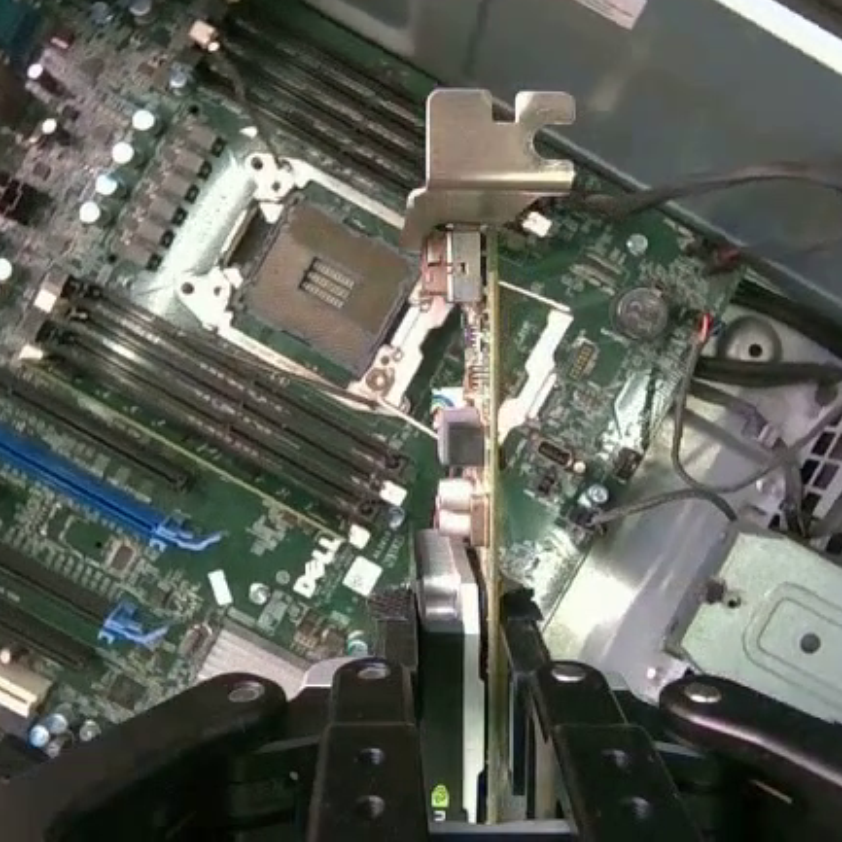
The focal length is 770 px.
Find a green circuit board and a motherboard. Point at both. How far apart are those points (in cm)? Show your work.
Green circuit board: at (123, 63), depth ≈ 29.9 cm
Motherboard: at (144, 457), depth ≈ 29.5 cm
Difference across the image ≈ 15.5 cm
Depth difference = 29.9 - 29.5 = 0.4 cm
Distance = sqrt(difference across the image^2 + depth difference^2) = sqrt(15.5^2 + 0.4^2) = 15.5 cm
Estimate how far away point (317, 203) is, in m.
0.301
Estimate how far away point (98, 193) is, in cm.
29.9
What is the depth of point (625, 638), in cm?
32.3
